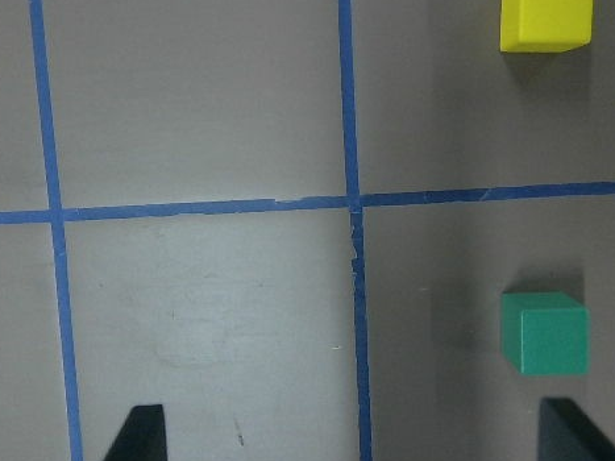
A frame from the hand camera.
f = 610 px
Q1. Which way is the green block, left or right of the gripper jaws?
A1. Right

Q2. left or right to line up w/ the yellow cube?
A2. Right

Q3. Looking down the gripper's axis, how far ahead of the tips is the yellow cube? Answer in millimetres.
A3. 280 millimetres

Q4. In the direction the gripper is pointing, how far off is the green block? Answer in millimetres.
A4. 273 millimetres

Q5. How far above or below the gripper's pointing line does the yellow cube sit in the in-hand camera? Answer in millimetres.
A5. Up by 159 millimetres

